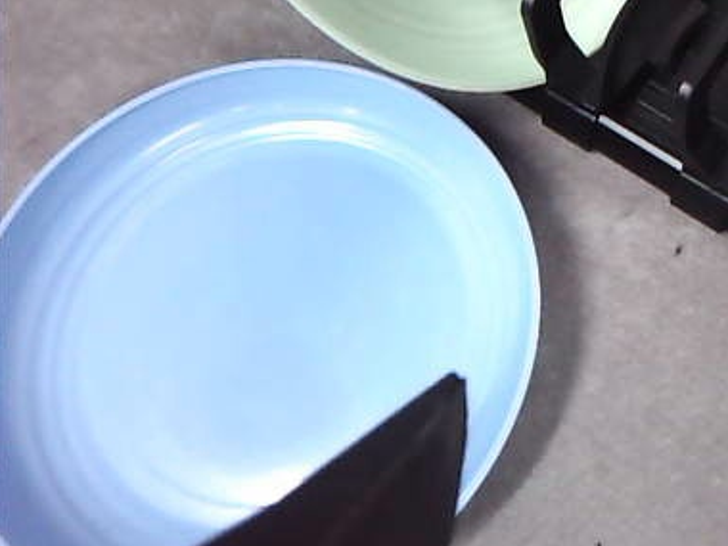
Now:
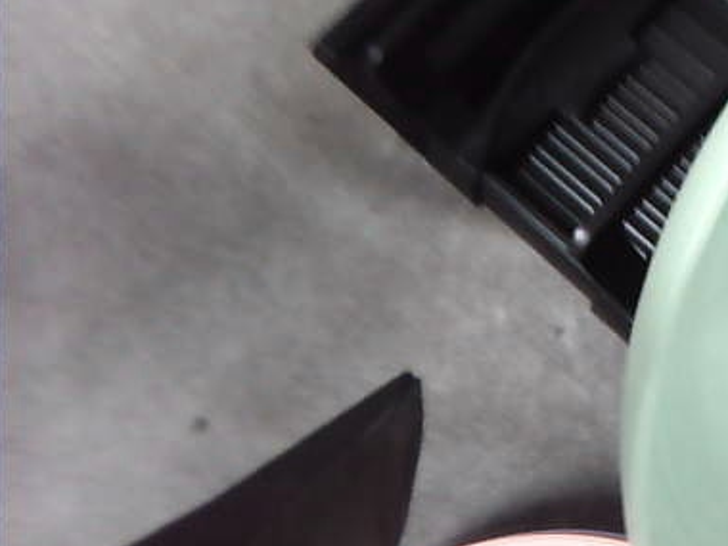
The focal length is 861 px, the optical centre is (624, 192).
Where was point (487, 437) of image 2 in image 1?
[204, 56]
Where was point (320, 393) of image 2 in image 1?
[71, 44]
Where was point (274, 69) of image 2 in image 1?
out of view
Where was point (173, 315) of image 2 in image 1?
out of view
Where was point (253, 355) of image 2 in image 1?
[17, 26]
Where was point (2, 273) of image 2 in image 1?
out of view
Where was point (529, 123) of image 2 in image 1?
out of view
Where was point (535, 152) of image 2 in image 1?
out of view
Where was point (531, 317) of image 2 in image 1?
out of view
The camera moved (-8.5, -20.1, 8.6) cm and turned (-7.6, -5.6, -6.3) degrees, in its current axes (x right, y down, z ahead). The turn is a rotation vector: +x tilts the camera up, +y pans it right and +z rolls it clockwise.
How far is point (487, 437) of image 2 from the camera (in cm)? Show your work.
Match in image 1: (204, 56)
Lens distortion: small
With the camera's turn undone = (204, 56) rotated by (7.6, 5.6, 6.3) degrees = (315, -97)
Disparity in y = -97 - 437 = -534 px
Pixels from centre = -97 - 192 = -289 px
Depth = (focal length * move down - pixels from centre * move ahead) / disparity = (861 * (-20.1) - (-289) * 8.6) / (-534) = (-17306.1 - (-2485.4)) / (-534) = -14820.7 / (-534) = 27.8 cm
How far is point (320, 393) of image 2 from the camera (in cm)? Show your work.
Match in image 1: (71, 44)
Lens distortion: small
With the camera's turn undone = (71, 44) rotated by (7.6, 5.6, 6.3) degrees = (191, -120)
Disparity in y = -120 - 393 = -513 px
Pixels from centre = -120 - 192 = -312 px
Depth = (focal length * move down - pixels from centre * move ahead) / disparity = (861 * (-20.1) - (-312) * 8.6) / (-513) = (-17306.1 - (-2683.2)) / (-513) = -14622.9 / (-513) = 28.5 cm
